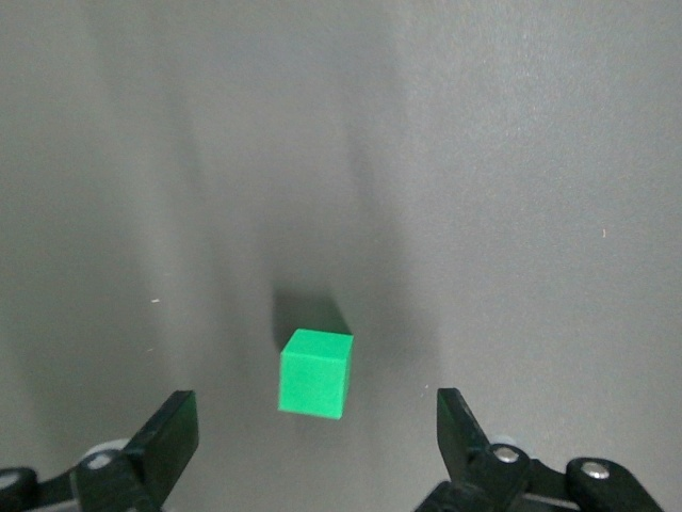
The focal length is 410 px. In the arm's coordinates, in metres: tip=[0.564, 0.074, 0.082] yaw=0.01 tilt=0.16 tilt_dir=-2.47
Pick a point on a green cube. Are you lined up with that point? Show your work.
Green cube: at (315, 356)
Spot straight below the gripper: (338, 357)
Error right in the picture ≈ -0.012 m
Error up in the picture ≈ 0.001 m
Picture right, in the arm's axes = (cos(yaw), sin(yaw)) = (cos(0.01), sin(0.01)) = (1.000, 0.010)
Picture up, in the arm's axes = (-sin(yaw), cos(yaw)) = (-0.010, 1.000)
Move = error right × picture right + error up × picture up = -0.012 × (1.000, 0.010) + 0.001 × (-0.010, 1.000) = (-0.012, 0.001) m
Target = tip + move = (0.564, 0.074) + (-0.012, 0.001) = (0.552, 0.075) m
Length of the move = √((-0.012)² + 0.001²) = 0.012 m
Lined up (within 0.02 m)? 0.012 < 0.02, so yes
